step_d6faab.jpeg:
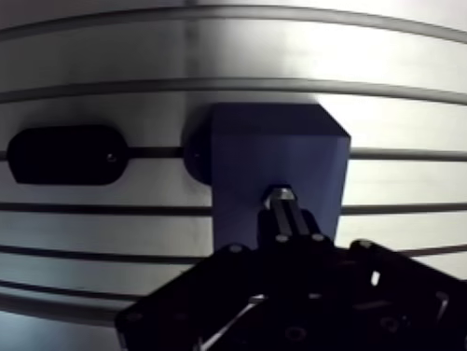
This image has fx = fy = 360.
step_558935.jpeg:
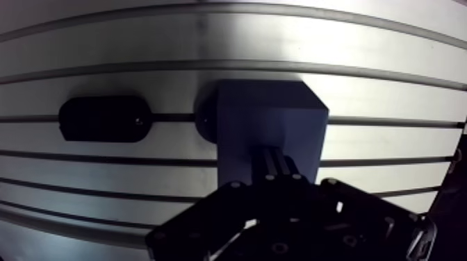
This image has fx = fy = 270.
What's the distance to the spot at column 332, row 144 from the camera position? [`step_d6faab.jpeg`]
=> ~185 mm
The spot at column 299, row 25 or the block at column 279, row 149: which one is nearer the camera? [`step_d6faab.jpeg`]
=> the block at column 279, row 149
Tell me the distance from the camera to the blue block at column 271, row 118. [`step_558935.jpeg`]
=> ~171 mm
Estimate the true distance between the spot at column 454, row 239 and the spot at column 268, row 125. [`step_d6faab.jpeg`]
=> ~243 mm
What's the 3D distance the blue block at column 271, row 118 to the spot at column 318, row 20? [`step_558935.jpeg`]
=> ~104 mm
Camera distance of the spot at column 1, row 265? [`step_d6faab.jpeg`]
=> ~308 mm
